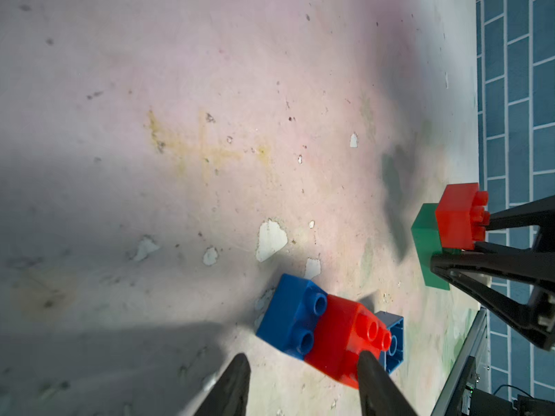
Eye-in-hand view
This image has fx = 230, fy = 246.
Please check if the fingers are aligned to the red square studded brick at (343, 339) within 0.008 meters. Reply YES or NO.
NO.
